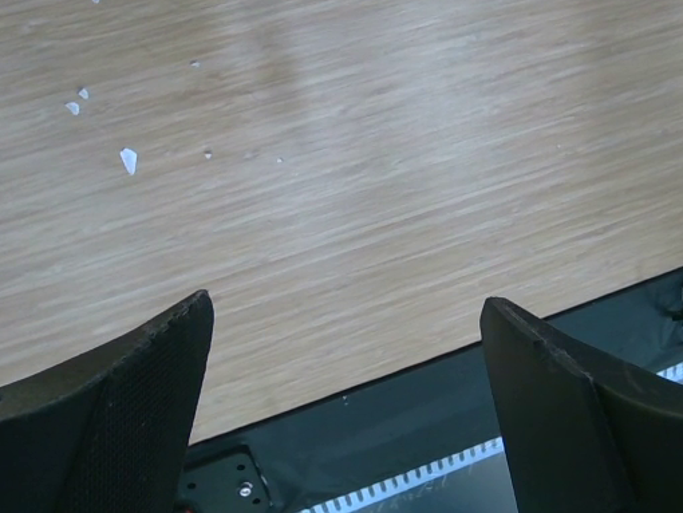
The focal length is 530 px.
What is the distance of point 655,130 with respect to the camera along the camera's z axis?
397 millimetres

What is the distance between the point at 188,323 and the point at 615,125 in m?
0.377

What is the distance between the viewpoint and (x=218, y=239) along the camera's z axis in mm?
356

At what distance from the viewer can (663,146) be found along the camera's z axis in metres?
0.405

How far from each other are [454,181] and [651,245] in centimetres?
20.3

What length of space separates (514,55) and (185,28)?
0.703ft

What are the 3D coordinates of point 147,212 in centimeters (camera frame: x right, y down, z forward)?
(-12.3, -2.8, 33.9)

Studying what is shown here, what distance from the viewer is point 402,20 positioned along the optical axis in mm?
324

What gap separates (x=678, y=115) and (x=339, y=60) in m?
0.276

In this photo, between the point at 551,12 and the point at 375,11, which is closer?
the point at 375,11

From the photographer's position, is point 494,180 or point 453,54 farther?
point 494,180

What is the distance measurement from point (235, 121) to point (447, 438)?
32.8cm

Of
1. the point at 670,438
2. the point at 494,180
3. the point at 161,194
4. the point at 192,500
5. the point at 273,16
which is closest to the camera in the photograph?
the point at 670,438

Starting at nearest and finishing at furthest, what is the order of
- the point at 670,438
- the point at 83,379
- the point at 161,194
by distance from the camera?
the point at 670,438 → the point at 83,379 → the point at 161,194

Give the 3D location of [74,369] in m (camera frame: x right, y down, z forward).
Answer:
(-0.045, 0.019, 0.092)

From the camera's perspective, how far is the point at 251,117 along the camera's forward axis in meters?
0.329

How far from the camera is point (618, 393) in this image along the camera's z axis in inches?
2.95

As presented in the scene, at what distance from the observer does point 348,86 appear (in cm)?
33.4

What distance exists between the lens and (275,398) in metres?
0.418

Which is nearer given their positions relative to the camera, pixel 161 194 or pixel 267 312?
pixel 161 194

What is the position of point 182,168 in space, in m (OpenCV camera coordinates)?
(-0.099, -0.056, 0.332)

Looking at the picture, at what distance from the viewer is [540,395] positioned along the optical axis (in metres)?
0.101

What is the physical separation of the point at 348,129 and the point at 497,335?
0.792ft
